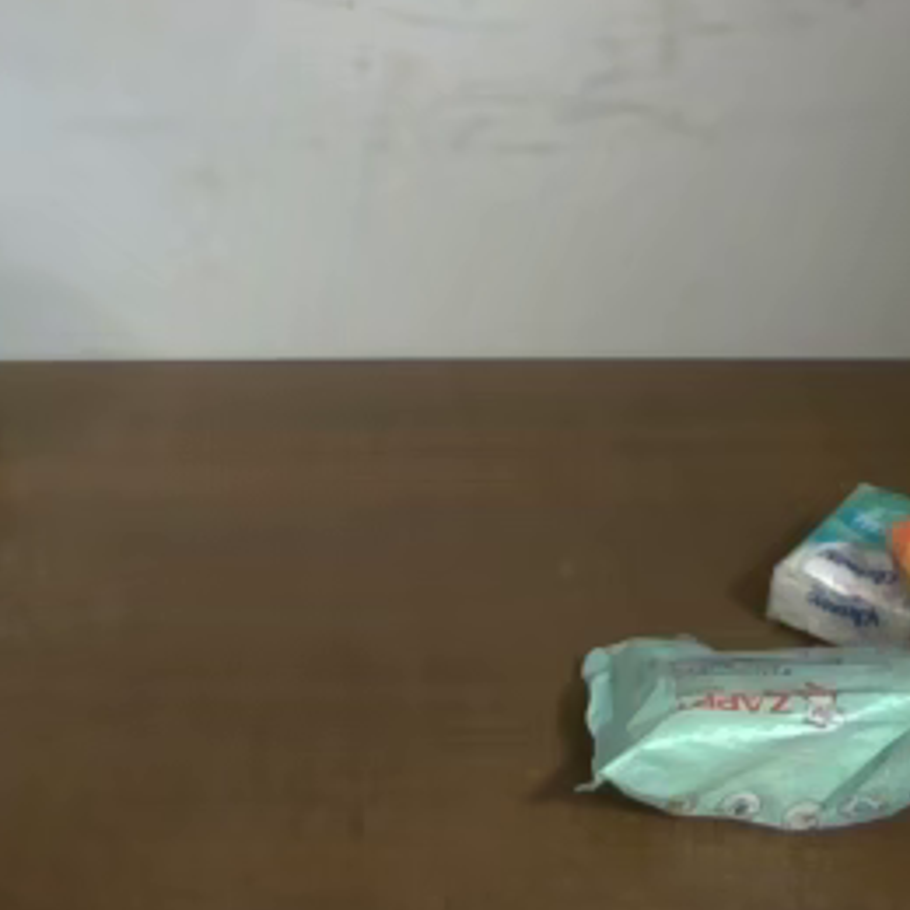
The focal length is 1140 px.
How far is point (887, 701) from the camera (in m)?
0.31
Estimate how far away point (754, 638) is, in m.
0.41
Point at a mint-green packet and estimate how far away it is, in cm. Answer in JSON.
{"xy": [789, 740], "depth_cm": 31.3}
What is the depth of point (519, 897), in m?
0.31
